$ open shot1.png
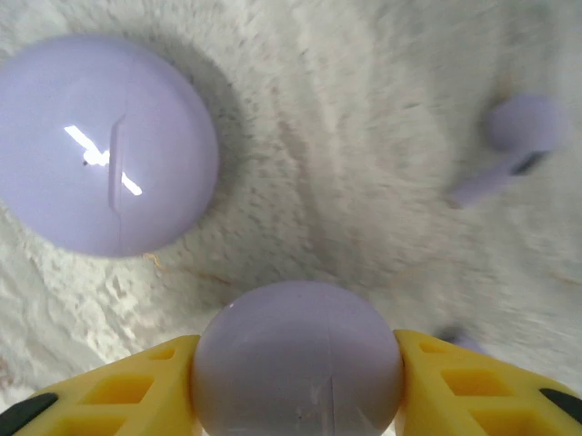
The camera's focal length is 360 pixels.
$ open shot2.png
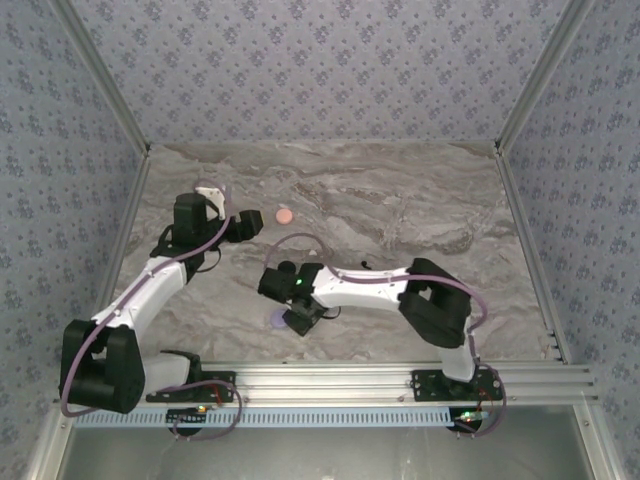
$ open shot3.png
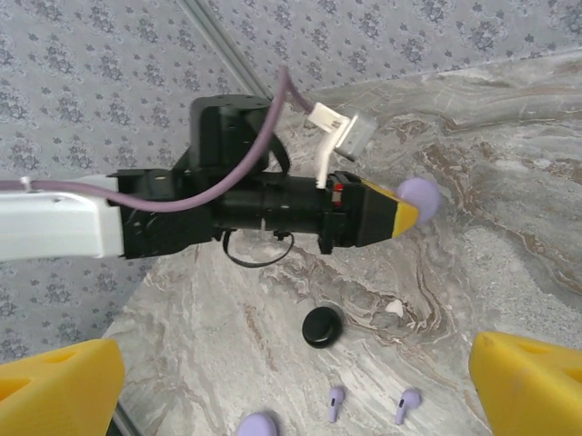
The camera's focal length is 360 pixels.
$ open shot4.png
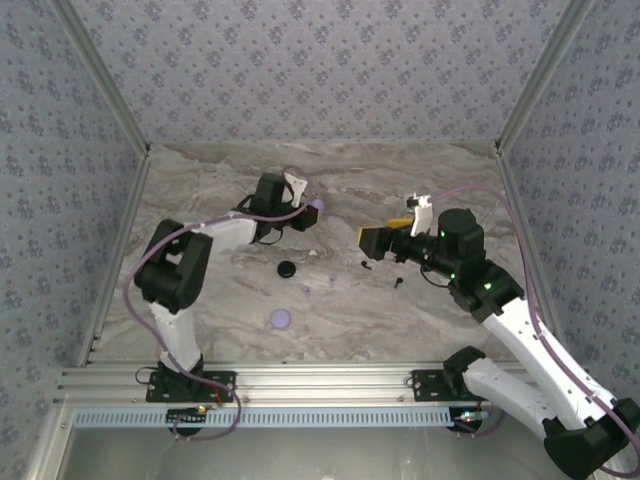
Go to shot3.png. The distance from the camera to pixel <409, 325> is 37.6 centimeters.
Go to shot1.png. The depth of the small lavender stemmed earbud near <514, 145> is 9.0 centimeters.
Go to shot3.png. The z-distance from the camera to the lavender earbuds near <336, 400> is 36.1 centimeters.
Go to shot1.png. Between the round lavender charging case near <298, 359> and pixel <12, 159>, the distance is 7.2 centimeters.
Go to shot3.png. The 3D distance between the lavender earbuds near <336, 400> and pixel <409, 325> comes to 10.8 centimeters.
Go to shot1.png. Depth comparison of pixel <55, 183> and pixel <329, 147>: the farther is pixel <329, 147>.
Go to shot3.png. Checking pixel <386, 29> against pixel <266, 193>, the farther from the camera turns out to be pixel <386, 29>.
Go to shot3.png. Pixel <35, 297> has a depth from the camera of 65.8 centimeters.
